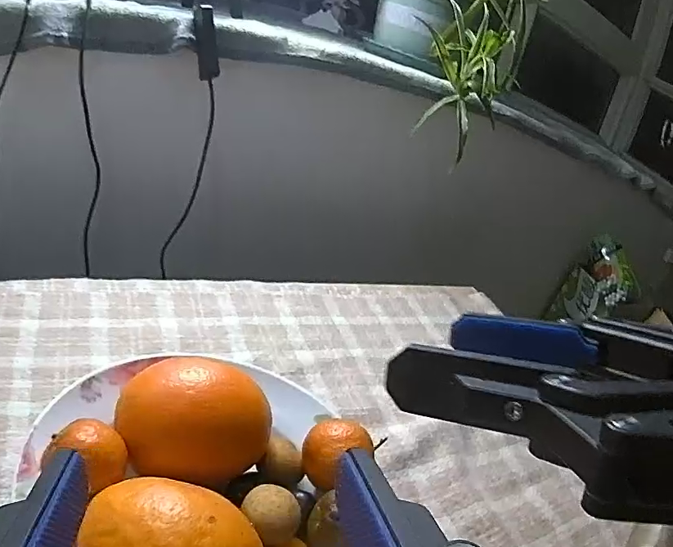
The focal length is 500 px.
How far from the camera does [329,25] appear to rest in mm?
1013

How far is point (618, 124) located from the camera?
1829 mm

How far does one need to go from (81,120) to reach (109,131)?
1.15 inches

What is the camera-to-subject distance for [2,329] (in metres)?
0.274

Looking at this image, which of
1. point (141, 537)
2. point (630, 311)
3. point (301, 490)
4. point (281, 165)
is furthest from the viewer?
point (630, 311)

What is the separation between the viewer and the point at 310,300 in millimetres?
428

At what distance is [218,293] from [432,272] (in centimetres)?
38.8

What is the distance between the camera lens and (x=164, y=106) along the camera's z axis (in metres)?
0.429

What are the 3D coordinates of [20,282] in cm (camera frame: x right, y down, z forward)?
(-23.1, 0.3, 32.0)

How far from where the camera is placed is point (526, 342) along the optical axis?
189 millimetres

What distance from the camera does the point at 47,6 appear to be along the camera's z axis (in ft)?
1.107

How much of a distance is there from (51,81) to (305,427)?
35.7 centimetres

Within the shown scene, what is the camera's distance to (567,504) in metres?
0.321

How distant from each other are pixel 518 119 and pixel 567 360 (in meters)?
0.514

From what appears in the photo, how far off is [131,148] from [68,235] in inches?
4.36

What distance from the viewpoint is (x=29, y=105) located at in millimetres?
370

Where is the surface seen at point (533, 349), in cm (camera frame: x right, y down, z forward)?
(7.9, 2.7, 18.7)

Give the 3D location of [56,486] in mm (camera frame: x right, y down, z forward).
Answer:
(-55, 43, 84)

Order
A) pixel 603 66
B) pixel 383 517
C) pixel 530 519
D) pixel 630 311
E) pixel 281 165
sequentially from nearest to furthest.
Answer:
1. pixel 383 517
2. pixel 530 519
3. pixel 281 165
4. pixel 630 311
5. pixel 603 66

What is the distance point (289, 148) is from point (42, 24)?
0.269 metres

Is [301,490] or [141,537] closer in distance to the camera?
[141,537]

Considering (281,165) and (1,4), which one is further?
(281,165)

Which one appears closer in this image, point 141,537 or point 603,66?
point 141,537
